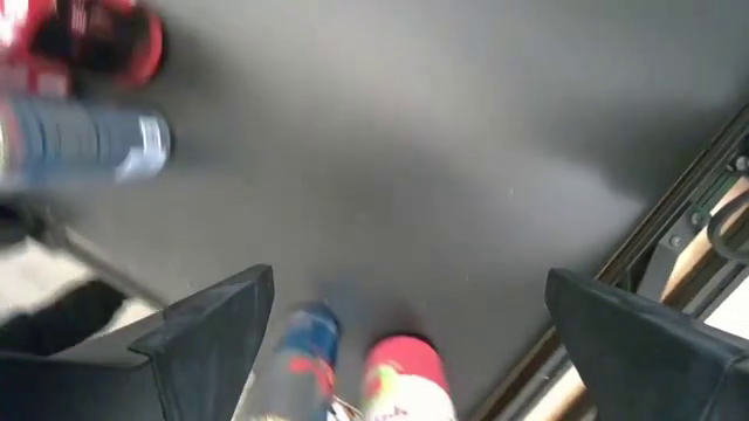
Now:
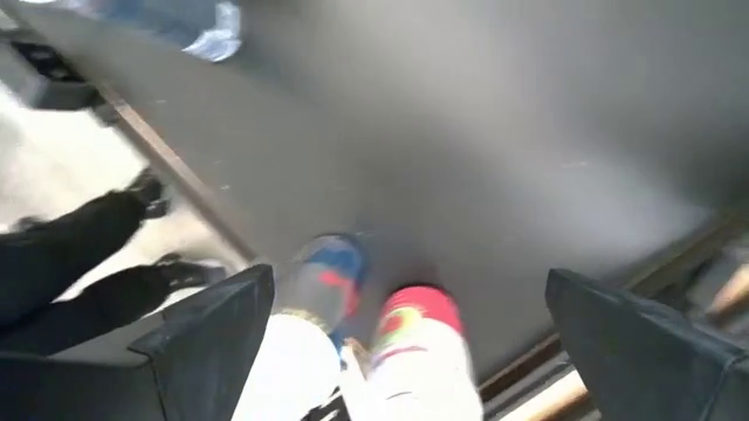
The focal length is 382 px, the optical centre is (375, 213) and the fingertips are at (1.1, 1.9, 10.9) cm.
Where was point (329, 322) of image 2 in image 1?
[307, 414]
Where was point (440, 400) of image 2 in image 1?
out of view
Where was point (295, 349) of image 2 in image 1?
out of view
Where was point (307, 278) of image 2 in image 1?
[279, 372]
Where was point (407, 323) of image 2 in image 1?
[387, 385]
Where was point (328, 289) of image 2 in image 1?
[301, 379]
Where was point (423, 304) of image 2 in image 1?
[400, 359]
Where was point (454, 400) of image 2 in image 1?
out of view
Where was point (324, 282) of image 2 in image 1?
[296, 371]
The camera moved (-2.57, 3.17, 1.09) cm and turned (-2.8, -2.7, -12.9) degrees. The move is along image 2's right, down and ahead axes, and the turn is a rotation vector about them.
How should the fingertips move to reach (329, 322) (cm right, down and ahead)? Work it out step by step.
Same point in image 1: (307, 414)
Lens distortion: small
With the camera's turn undone = (307, 414) rotated by (2.8, 2.7, 12.9) degrees = (287, 372)
Parallax in y = 372 − 322 = 50 px
Pixels from centre = 372 − 213 = 159 px
Depth = (focal length × move down − pixels from centre × move ahead) / parallax = (382 × 3.17 − 159 × 1.09) / 50 = (1210.94 − 173.31) / 50 = 1037.63 / 50 = 20.8 cm
Right of the camera = (x − centre x) × depth / focal length = (329 − 375) × 20.8 / 382 = -2.5 cm
Down from the camera = (y − centre y) × depth / focal length = (322 − 213) × 20.8 / 382 = 5.9 cm
Offset = (right, down, depth) − fingertips = (-2.5, 5.9, 20.8) − (1.1, 1.9, 10.9) = (-3.6, 4.0, 9.9) cm
Between the fingers? no
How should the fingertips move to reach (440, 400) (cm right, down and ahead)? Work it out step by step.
Same point in image 1: out of view, so can't triangulate
Estimated depth ≈ 20.7 cm
Right of the camera = (x − centre x) × depth / focal length = (440 − 375) × 20.7 / 382 = 3.5 cm
Down from the camera = (y − centre y) × depth / focal length = (400 − 213) × 20.7 / 382 = 10.1 cm
Offset = (right, down, depth) − fingertips = (3.5, 10.1, 20.7) − (1.1, 1.9, 10.9) = (2.4, 8.2, 9.8) cm
Between the fingers? no
